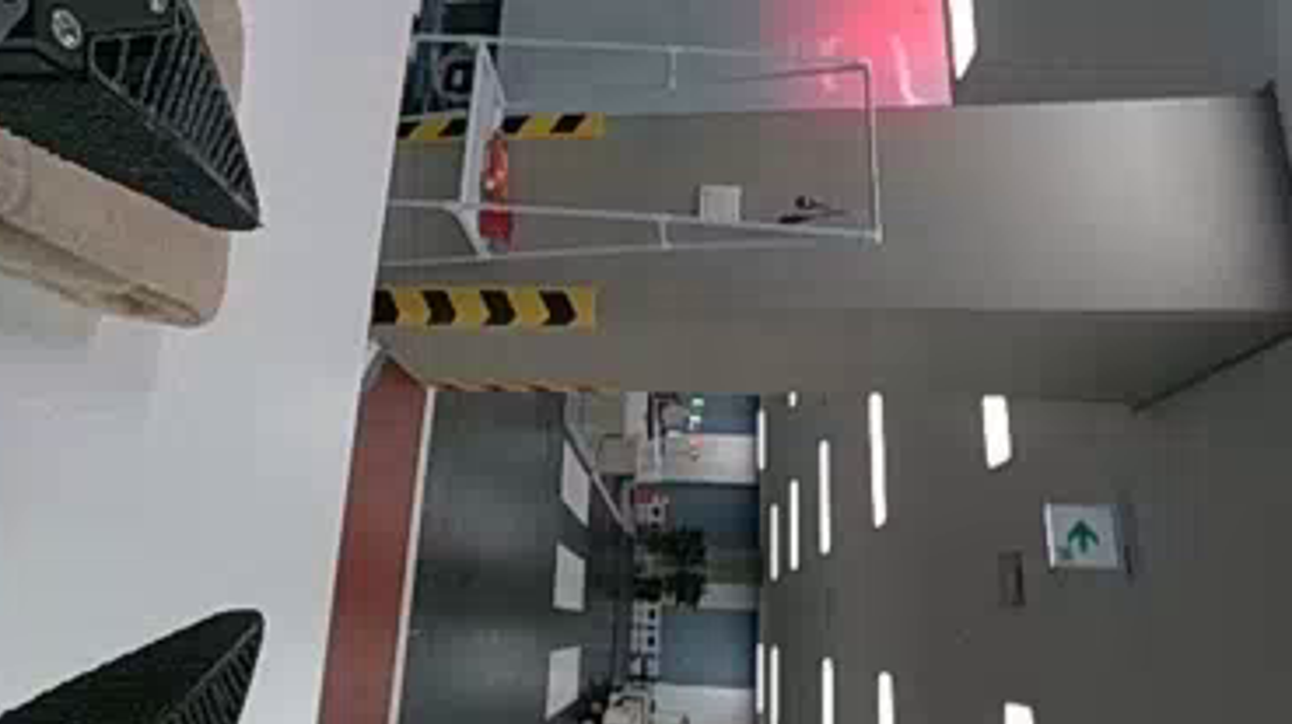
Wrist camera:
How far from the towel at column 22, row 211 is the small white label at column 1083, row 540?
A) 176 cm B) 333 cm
B)
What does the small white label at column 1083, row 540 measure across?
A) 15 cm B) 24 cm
B)
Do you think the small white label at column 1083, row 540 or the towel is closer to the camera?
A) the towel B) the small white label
A)
